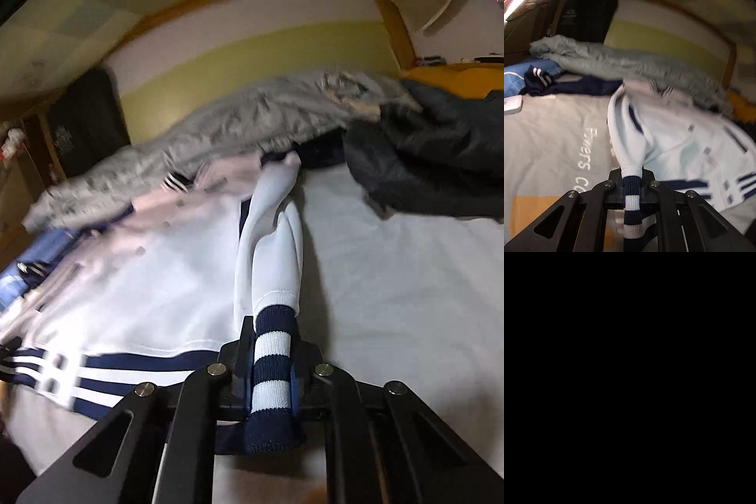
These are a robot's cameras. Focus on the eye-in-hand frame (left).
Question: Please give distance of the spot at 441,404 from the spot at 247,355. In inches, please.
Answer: 4.0 inches

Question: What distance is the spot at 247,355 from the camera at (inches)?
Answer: 3.6 inches

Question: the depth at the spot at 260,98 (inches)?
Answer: 31.0 inches

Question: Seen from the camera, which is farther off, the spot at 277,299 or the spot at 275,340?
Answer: The spot at 277,299

